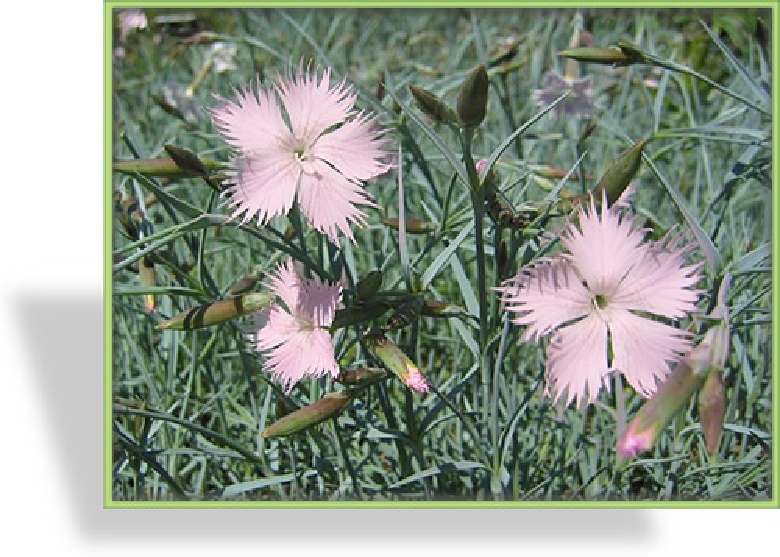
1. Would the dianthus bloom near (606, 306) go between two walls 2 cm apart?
No
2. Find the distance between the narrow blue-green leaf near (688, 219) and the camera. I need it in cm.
Estimated at 27.8 cm.
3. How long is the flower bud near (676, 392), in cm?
Estimated 2.9 cm.
